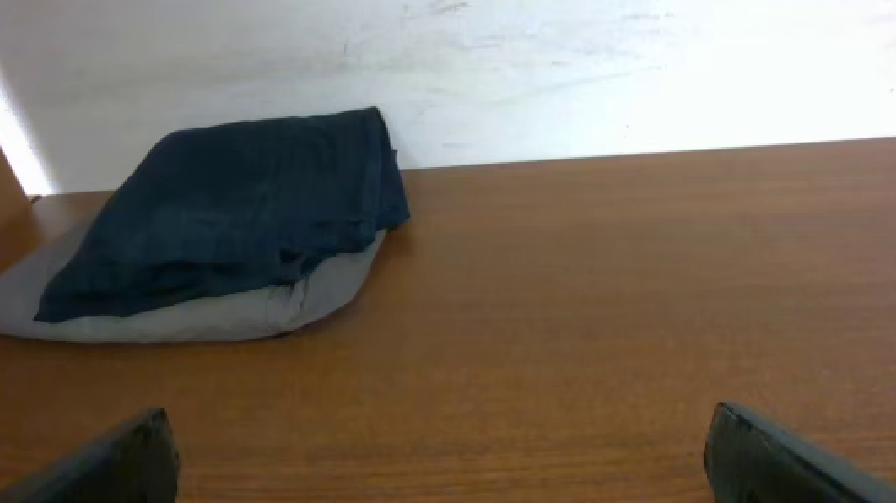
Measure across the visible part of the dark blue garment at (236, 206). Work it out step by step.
True size ≈ 27.3 cm
Opposite edges: (87, 236), (398, 175)
Apparent size = √((398 − 87)² + (236 − 175)²) = 317 px
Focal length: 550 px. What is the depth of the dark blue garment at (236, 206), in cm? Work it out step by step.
Distance = focal length × true size ÷ apparent size = 550 × 27.3 ÷ 317 = 47.4 cm
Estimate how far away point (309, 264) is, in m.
0.40
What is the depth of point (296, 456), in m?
0.30
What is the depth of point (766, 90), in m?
0.57
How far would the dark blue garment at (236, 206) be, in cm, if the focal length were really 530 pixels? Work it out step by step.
Distance = focal length × true size ÷ apparent size = 530 × 27.3 ÷ 317 = 45.6 cm
